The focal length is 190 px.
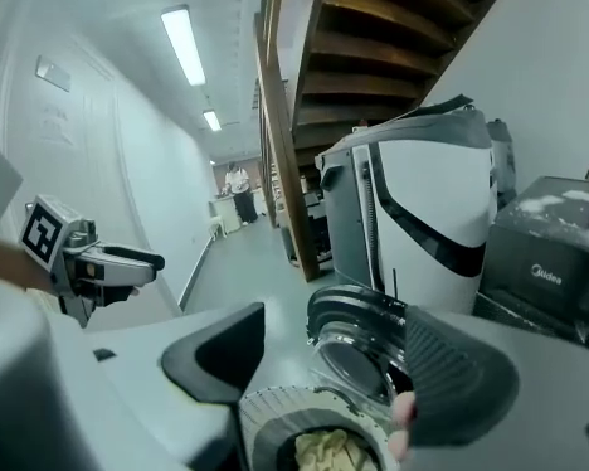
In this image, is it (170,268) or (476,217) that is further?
(170,268)

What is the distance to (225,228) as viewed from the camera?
13.646 ft

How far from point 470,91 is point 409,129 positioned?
1.293 metres

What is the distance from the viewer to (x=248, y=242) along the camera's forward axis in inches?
129.07

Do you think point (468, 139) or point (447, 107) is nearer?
point (468, 139)

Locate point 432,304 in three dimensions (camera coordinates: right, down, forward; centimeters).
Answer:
(42.8, 23.5, 49.4)

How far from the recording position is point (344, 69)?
98.2 centimetres

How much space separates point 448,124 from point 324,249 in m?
1.662

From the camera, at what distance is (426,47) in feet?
2.487

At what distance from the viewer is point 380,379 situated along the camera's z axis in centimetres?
30.2

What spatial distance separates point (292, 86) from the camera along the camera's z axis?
1.000m

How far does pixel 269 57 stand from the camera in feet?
3.431

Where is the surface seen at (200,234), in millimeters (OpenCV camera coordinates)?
(-1591, 9, 3165)

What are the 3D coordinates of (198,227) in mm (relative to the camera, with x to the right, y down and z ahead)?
(-1629, -114, 3140)

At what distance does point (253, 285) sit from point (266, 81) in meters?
1.810

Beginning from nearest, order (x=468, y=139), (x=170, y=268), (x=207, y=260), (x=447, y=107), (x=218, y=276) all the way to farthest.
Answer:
(x=468, y=139) → (x=447, y=107) → (x=170, y=268) → (x=218, y=276) → (x=207, y=260)

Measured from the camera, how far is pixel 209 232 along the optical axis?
3.732 metres

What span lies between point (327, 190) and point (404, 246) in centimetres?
39.8

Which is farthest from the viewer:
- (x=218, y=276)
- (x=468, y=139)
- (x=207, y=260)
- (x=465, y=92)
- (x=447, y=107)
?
(x=207, y=260)

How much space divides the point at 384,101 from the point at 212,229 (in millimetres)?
3716

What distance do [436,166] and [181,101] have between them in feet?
12.566

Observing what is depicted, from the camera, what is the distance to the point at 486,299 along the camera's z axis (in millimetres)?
214
